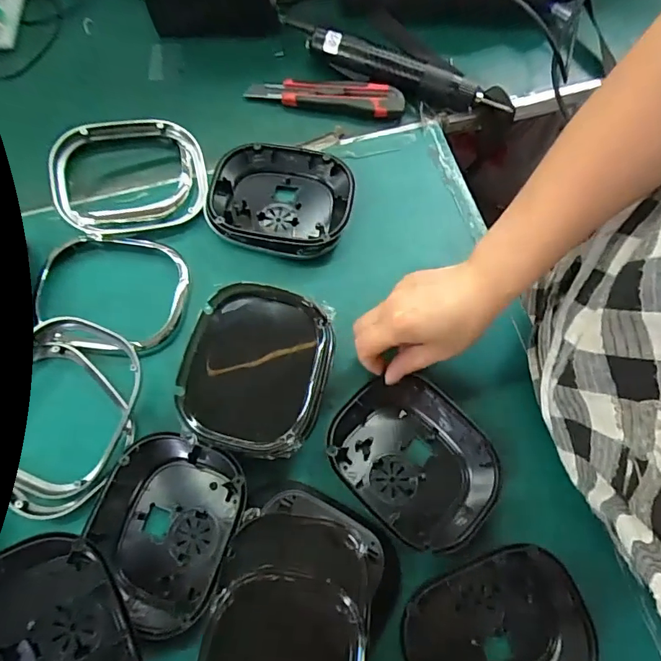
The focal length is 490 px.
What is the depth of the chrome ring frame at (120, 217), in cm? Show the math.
Edge pixels: (49, 178), (207, 178)
Actual size across the line of sight ≈ 16.1 cm
Size in the image = 207 − 49 = 158 px
Depth = focal length × actual size ÷ size in the image = 490 × 16.1 ÷ 158 = 49.9 cm
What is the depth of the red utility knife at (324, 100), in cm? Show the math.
Edge pixels: (252, 84), (406, 105)
Actual size across the line of sight ≈ 17.7 cm
Size in the image = √((406 − 252)² + (105 − 84)²) = 155 px
Depth = focal length × actual size ÷ size in the image = 490 × 17.7 ÷ 155 = 56.0 cm
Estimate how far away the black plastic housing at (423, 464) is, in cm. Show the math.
Edge pixels: (351, 397), (481, 526)
Actual size across the line of sight ≈ 15.6 cm
Size in the image = √((481 − 351)² + (526 − 397)²) = 183 px
Depth = focal length × actual size ÷ size in the image = 490 × 15.6 ÷ 183 = 41.8 cm
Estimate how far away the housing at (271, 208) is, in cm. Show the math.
Edge pixels: (206, 201), (353, 201)
Actual size across the line of sight ≈ 15.1 cm
Size in the image = 353 − 206 = 147 px
Depth = focal length × actual size ÷ size in the image = 490 × 15.1 ÷ 147 = 50.3 cm
